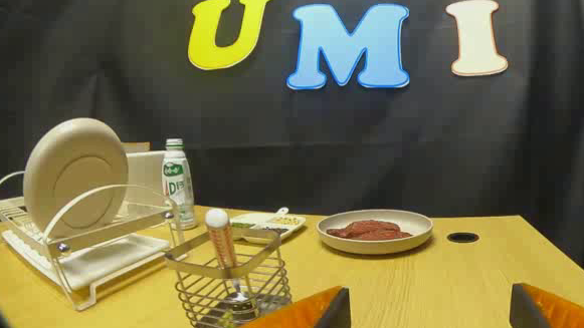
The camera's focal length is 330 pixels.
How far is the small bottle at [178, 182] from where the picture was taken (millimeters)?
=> 657 mm.
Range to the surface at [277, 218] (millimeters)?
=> 647 mm.
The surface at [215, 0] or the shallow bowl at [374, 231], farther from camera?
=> The surface at [215, 0].
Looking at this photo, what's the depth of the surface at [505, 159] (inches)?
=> 27.4 in.
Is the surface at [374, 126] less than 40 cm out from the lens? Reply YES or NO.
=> NO.
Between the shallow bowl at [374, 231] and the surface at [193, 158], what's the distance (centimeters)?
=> 67.3 cm.
